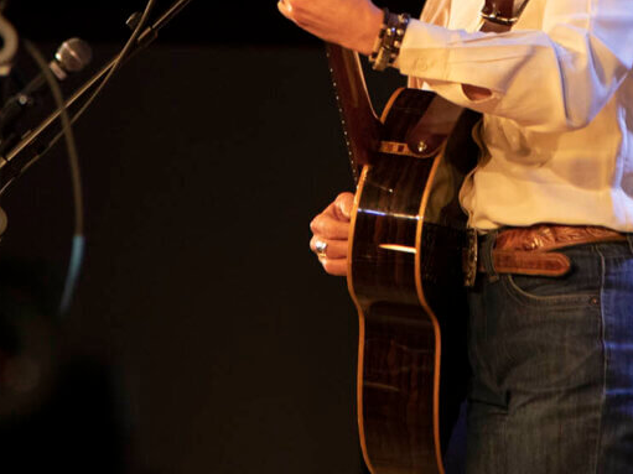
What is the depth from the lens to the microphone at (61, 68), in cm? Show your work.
Edge pixels: (83, 40), (7, 121)
Real size parallel to the image plane ≈ 13.4 cm
Size in the image = √((83 - 7)² + (121 - 40)²) = 111 px
Focal length ≈ 5130 px
Distance = focal length × real size / size in the image = 5130 × 13.4 / 111 = 619.3 cm
